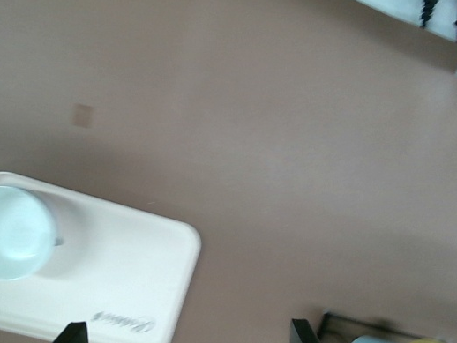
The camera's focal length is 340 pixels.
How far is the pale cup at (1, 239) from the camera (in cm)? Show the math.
Actual size ≈ 11.9 cm
Edge pixels: (1, 186), (1, 279)
Apparent size = 279 - 186 = 93 px
Depth = focal length × actual size / apparent size = 340 × 11.9 / 93 = 43.5 cm
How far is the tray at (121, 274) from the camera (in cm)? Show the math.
Actual size ≈ 21.1 cm
Edge pixels: (58, 332), (93, 197)
Apparent size = √((93 - 58)² + (332 - 197)²) = 139 px
Depth = focal length × actual size / apparent size = 340 × 21.1 / 139 = 51.6 cm
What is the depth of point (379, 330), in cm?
55.7
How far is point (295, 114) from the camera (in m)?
0.490
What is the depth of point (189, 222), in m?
0.499
